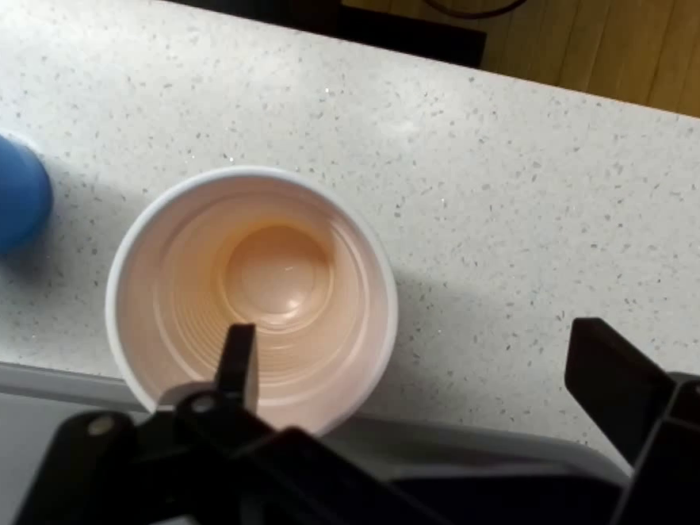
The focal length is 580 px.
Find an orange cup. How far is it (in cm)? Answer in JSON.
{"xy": [247, 251], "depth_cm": 29.9}
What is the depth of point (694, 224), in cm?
29.3
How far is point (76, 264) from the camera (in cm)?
30.2
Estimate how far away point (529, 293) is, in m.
0.30
